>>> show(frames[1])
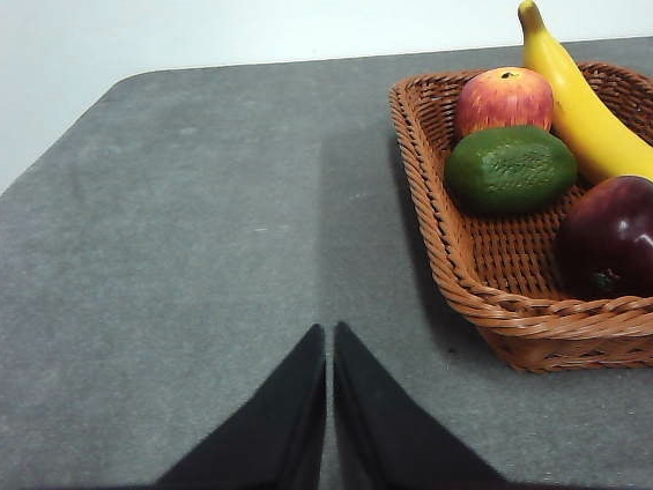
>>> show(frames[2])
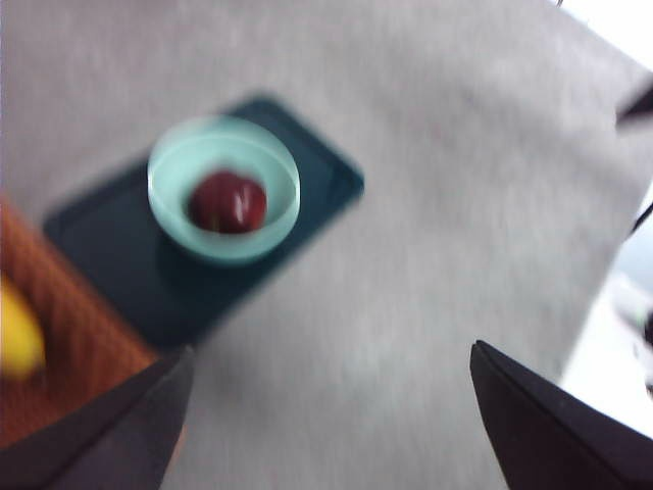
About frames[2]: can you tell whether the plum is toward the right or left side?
Left.
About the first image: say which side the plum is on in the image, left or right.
Right.
